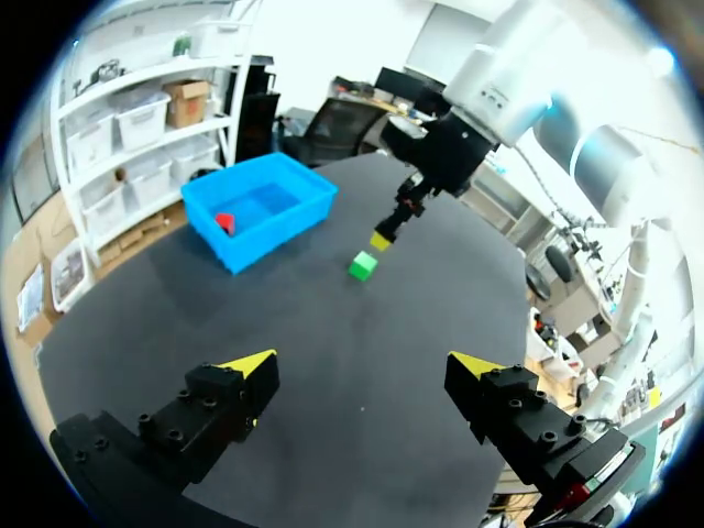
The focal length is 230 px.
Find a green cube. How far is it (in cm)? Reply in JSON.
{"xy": [363, 266], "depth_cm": 35.6}
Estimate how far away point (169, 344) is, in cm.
19.6
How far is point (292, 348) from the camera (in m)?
0.262
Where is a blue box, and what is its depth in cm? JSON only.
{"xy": [277, 198], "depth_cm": 42.8}
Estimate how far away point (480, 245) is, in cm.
62.1
